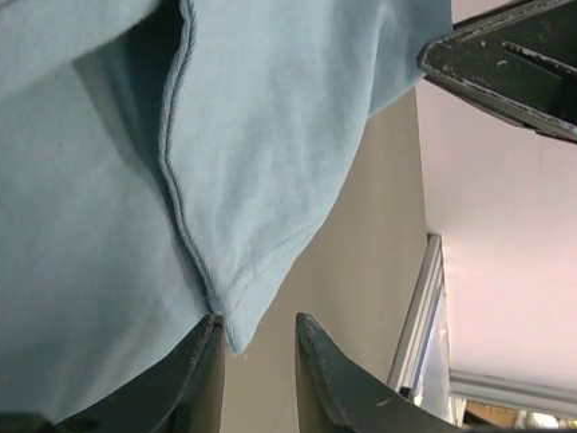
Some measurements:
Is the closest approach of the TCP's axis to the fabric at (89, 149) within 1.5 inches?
no

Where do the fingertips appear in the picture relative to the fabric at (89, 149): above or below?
below

